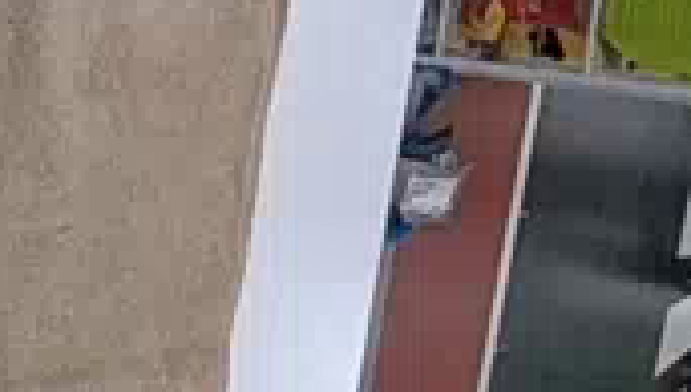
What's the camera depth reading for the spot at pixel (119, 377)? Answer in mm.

Approximately 401 mm.

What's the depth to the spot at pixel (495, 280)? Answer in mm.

Approximately 3121 mm.

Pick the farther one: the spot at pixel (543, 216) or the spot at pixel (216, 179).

The spot at pixel (543, 216).

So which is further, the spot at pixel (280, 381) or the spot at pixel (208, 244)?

The spot at pixel (280, 381).

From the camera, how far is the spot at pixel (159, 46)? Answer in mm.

Approximately 384 mm.

